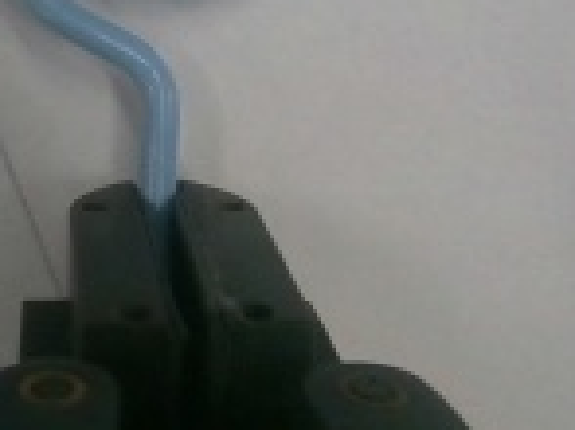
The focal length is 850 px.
Compared with the spot at (221, 244), is the spot at (52, 29) farther from the camera?
yes
need distance the spot at (236, 345) to the spot at (483, 295)
A rough figure will do.
6 cm
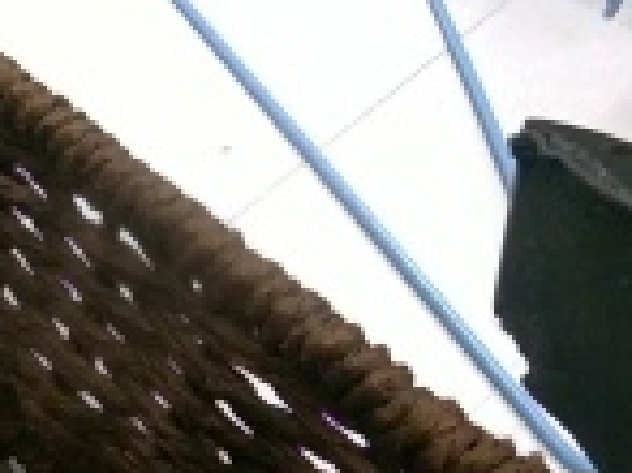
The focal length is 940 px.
Compared with the spot at (354, 75), is the spot at (337, 427) farther from the camera?
no
need distance the spot at (513, 432) to the spot at (264, 311)
A rough figure will do.
15 cm
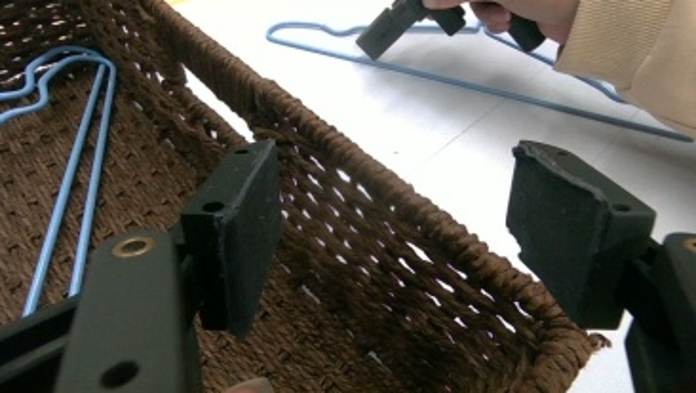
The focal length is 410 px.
Compared with the spot at (288, 321), is the spot at (44, 46) farther from the camera?
yes
need distance the spot at (428, 44) to the spot at (461, 44)
A rough figure will do.
3 cm
